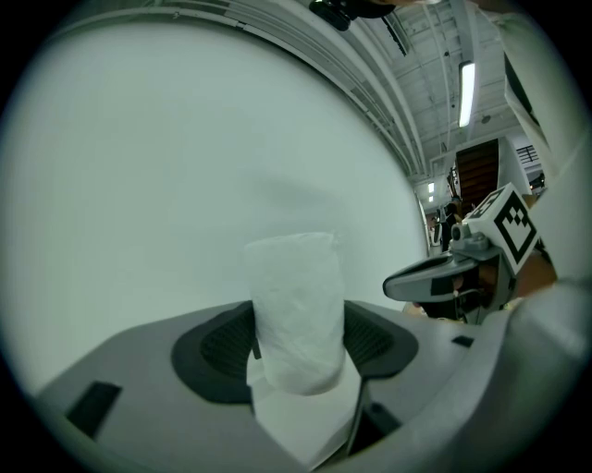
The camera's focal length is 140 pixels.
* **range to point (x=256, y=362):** 19.7 centimetres
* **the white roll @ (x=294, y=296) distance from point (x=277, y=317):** 1.6 centimetres
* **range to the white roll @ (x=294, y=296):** 7.2 centimetres
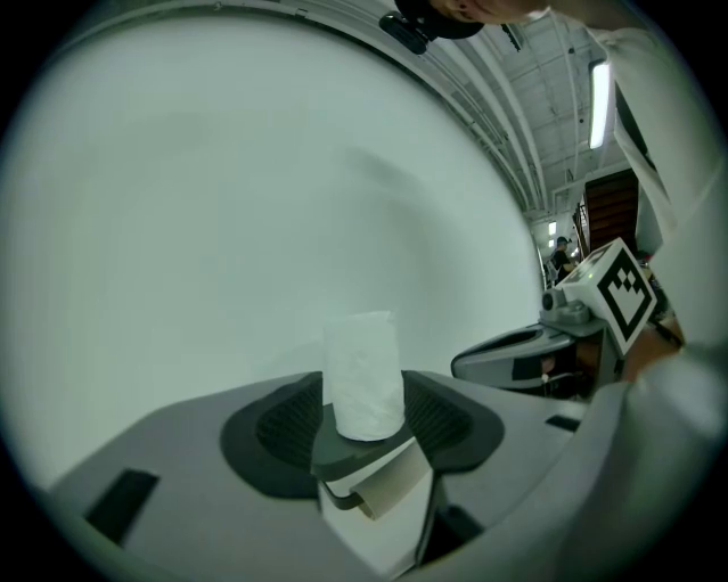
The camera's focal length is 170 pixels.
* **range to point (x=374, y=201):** 26.3 centimetres
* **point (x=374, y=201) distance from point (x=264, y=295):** 21.8 centimetres
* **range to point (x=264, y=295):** 16.0 centimetres
